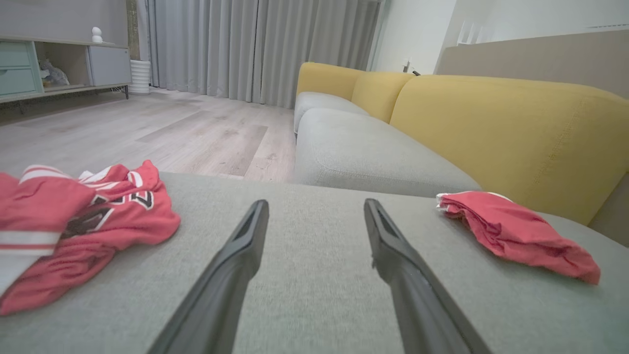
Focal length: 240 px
**Which is closest to the camera between the spot at pixel (156, 208) and the spot at pixel (221, 169)? Format: JSON**
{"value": "spot at pixel (156, 208)"}

**Compute the depth of the spot at pixel (315, 151) in camera coordinates. Use metres. No need to be exact. Format: JSON**
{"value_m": 0.8}

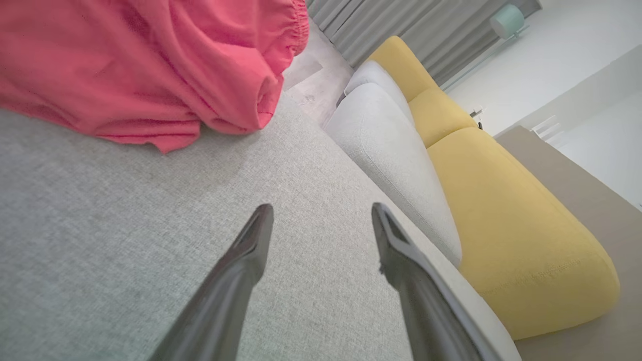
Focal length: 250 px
**Which is closest to the camera between the spot at pixel (479, 307) and the spot at pixel (314, 234)? Format: JSON**
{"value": "spot at pixel (314, 234)"}

**Compute the depth of the spot at pixel (329, 321) in camera coordinates. Use metres. No need to be exact. Format: JSON**
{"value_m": 0.2}

